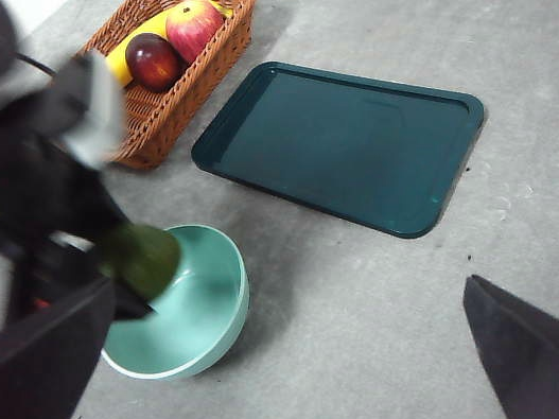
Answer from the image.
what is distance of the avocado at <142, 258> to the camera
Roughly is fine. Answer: 12 inches
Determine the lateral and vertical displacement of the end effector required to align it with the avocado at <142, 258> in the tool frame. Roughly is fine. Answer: left 4 inches and down 3 inches
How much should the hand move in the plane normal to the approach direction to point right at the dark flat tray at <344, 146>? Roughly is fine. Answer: right 2 inches and down 3 inches
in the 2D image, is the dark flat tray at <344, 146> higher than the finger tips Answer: yes
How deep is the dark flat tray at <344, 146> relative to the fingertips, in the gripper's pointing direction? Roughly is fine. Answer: 13 inches
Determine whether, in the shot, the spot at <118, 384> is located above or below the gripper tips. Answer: below
